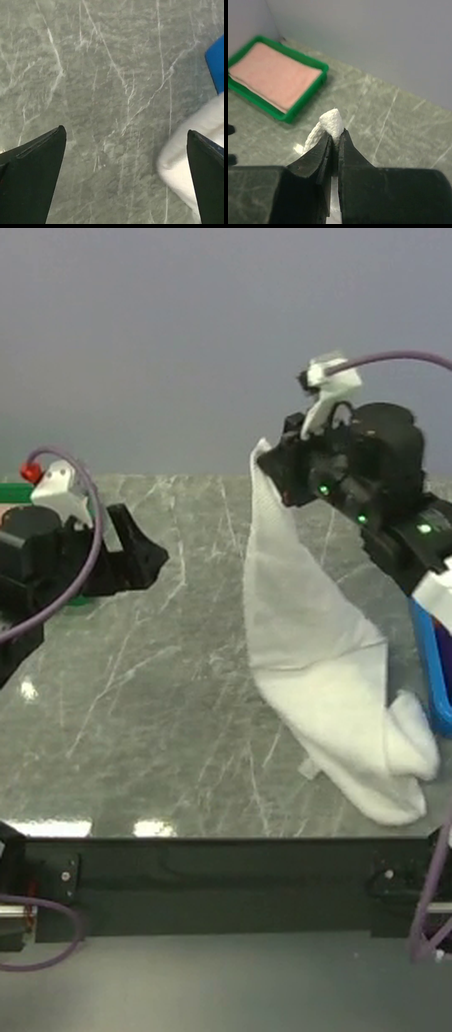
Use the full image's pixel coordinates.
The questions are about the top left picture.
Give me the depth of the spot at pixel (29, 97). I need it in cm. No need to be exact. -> 41 cm.
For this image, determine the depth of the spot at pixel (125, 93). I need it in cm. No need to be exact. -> 48 cm.
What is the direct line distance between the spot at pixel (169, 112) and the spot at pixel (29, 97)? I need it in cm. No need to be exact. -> 29 cm.
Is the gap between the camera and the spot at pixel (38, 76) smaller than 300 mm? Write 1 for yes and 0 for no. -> 0
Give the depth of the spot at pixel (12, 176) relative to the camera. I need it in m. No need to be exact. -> 0.09 m.
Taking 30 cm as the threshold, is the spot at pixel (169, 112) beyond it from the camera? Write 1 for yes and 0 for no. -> 1
